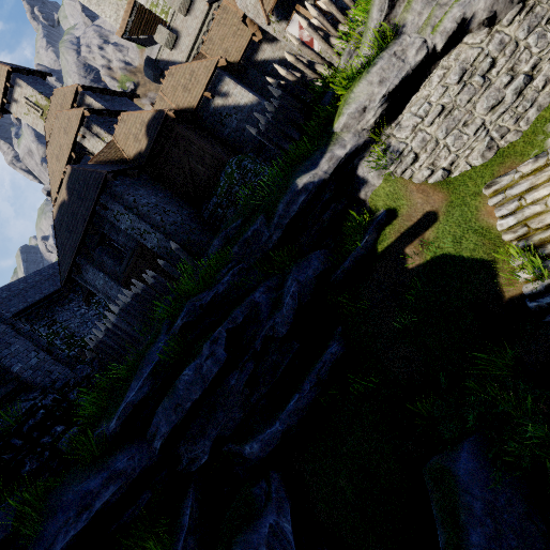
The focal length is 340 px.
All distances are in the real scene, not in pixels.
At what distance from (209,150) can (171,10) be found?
2895 cm

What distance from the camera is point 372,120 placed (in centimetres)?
993

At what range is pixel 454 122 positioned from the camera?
30.6 ft

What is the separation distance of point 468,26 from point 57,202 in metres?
18.8

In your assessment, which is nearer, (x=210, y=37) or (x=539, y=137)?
(x=539, y=137)

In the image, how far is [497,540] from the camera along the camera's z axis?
516 centimetres

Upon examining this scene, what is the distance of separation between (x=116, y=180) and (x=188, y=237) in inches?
153

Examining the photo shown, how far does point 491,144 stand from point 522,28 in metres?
2.69

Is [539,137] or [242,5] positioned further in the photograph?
[242,5]

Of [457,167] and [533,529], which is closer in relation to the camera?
[533,529]

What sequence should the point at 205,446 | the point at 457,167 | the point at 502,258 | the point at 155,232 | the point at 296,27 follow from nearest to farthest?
the point at 205,446 < the point at 502,258 < the point at 457,167 < the point at 155,232 < the point at 296,27

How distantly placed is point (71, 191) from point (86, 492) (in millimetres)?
14453

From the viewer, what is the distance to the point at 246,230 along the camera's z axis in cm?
1065

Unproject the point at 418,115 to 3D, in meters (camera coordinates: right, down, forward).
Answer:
(3.88, -4.36, 9.53)

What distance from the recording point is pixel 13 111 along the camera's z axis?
2700 centimetres

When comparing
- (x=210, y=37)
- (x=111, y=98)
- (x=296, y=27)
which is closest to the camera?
(x=296, y=27)

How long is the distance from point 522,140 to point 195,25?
3111 centimetres

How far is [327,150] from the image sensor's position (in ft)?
33.5

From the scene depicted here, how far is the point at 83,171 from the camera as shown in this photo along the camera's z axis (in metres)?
15.5

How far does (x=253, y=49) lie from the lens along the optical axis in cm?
1970

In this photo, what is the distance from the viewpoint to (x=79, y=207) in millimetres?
15860

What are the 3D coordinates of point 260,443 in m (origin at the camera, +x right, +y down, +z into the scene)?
(-0.35, 3.80, 7.82)

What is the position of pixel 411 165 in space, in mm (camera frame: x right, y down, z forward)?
(3847, -3137, 10001)
